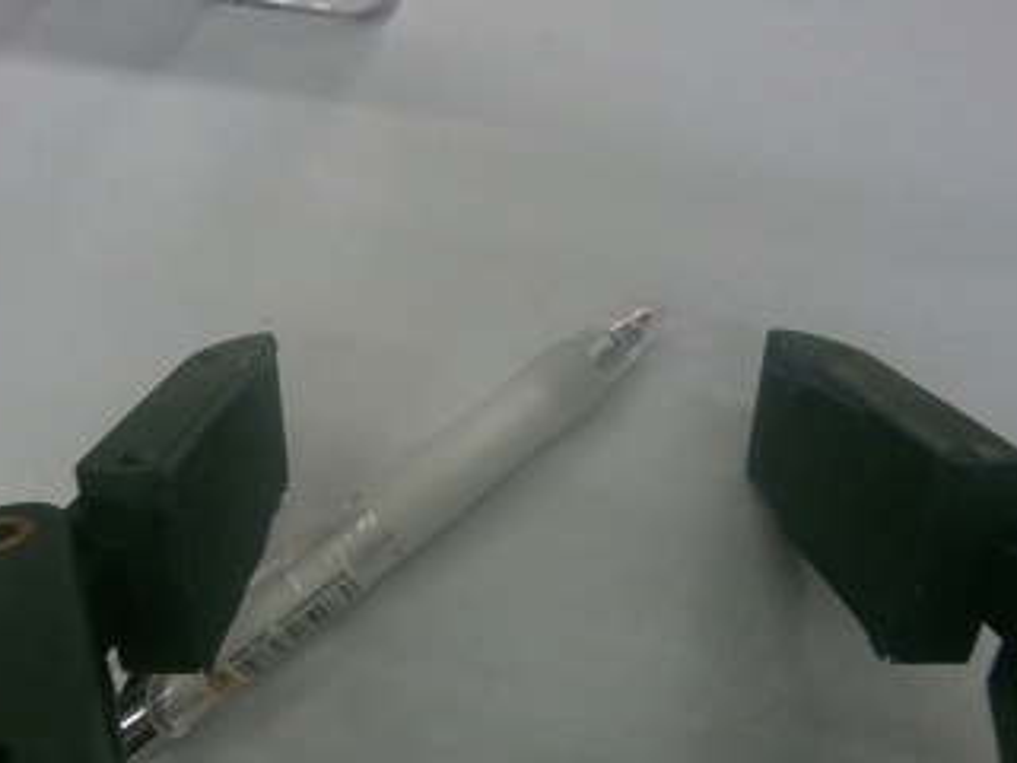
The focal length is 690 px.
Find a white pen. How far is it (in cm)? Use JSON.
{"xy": [332, 564], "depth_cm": 9.9}
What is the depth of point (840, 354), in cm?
8.3
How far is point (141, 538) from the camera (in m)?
0.065
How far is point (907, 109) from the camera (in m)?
0.131
